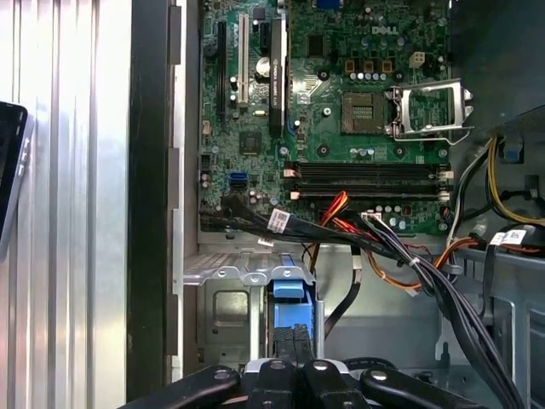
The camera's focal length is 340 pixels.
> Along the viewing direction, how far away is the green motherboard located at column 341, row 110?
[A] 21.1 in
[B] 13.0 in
B
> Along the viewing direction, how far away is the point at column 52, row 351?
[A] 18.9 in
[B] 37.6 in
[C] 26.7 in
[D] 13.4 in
D
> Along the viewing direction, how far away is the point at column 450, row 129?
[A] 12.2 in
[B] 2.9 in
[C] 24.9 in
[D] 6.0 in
A
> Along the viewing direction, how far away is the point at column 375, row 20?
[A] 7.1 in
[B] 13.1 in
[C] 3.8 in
B
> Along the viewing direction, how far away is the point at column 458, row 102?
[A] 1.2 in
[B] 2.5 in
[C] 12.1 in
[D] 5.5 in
C
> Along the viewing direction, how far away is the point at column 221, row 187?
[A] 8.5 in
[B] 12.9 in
B
